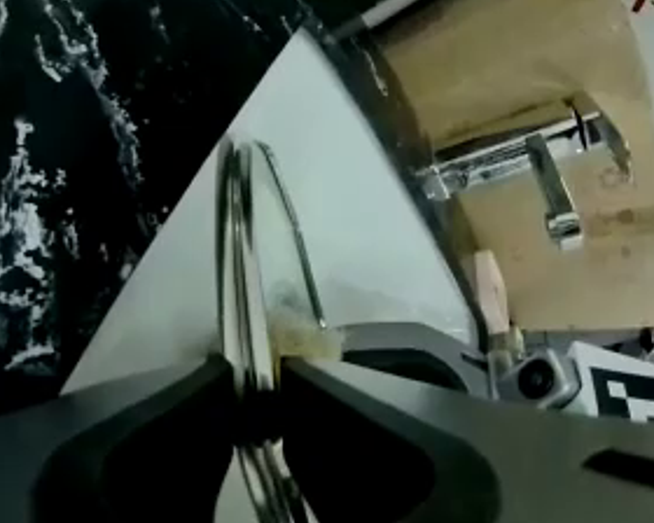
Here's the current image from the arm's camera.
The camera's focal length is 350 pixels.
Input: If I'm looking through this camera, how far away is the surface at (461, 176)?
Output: around 35.9 centimetres
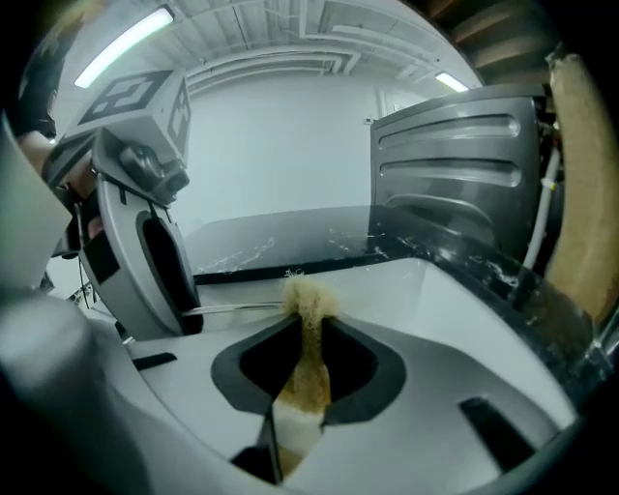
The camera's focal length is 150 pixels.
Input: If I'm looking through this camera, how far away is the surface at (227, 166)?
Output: around 46.1 centimetres
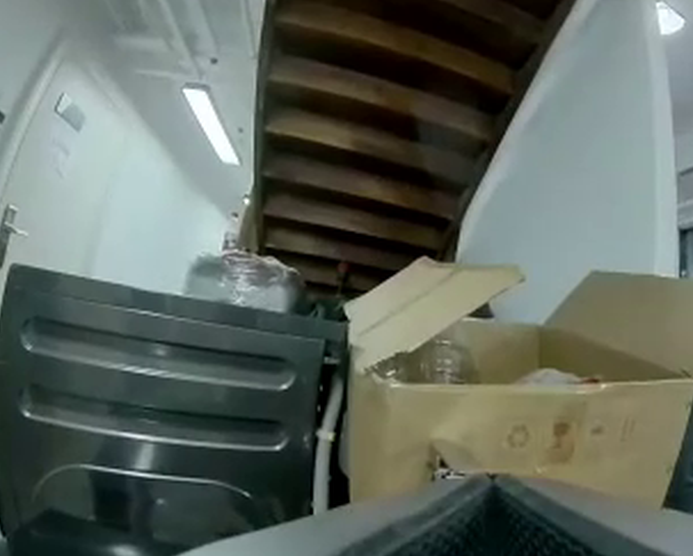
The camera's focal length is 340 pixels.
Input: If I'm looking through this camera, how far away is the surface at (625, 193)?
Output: around 79.0 centimetres
